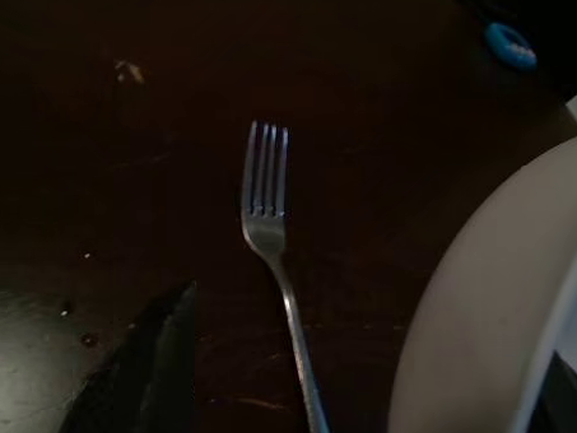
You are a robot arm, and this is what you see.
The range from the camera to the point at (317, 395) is 20 cm.
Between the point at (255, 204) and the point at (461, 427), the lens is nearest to the point at (461, 427).
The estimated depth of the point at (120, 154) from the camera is 21 cm.
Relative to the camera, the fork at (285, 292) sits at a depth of 22 cm.
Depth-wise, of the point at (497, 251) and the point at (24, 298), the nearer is the point at (497, 251).
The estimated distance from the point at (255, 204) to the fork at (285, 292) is 5 cm.
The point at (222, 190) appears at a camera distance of 24 cm.
